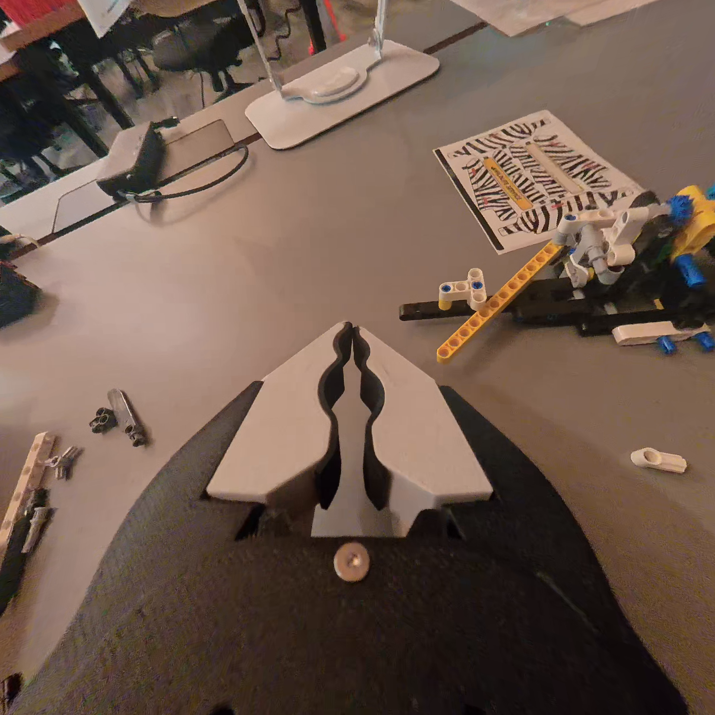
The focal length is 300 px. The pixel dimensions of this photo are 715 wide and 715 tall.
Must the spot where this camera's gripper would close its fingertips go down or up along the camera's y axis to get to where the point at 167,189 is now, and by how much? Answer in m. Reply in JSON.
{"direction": "up", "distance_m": 0.189}

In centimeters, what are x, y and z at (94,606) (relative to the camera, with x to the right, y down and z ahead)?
(-4.2, 4.0, 4.8)

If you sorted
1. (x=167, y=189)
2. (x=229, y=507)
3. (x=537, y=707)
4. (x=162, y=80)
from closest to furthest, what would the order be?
(x=537, y=707) → (x=229, y=507) → (x=167, y=189) → (x=162, y=80)

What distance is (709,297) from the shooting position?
14.1 centimetres

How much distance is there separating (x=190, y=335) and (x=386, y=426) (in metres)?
0.215

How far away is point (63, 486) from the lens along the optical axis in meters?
0.199

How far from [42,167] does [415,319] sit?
2986mm

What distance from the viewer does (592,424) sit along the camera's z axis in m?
0.148

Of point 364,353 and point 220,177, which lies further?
point 220,177

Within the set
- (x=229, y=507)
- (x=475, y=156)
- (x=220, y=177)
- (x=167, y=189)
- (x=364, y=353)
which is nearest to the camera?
(x=229, y=507)

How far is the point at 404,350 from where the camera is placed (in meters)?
0.190

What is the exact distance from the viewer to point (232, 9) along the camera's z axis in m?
1.570

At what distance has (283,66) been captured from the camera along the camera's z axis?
2431 mm

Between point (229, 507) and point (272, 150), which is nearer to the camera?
point (229, 507)

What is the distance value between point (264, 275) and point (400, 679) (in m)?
0.257

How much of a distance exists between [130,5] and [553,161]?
1.200 ft

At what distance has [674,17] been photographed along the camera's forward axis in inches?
11.63

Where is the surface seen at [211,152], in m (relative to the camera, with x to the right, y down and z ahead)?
(-0.189, -0.266, 0.389)

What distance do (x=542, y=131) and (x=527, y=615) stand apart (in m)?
0.345

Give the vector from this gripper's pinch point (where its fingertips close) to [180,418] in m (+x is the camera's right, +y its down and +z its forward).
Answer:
(-0.120, 0.056, 0.052)

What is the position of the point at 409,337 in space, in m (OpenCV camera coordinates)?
(0.033, -0.013, 0.194)

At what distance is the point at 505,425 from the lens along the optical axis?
156 millimetres

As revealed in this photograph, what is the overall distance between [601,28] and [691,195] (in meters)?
0.350

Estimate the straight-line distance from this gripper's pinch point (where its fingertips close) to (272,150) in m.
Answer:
0.322

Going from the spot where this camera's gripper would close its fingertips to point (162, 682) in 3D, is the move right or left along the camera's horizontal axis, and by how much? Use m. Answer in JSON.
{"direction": "left", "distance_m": 0.025}

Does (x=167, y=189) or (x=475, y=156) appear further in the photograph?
(x=167, y=189)

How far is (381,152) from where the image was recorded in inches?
11.85
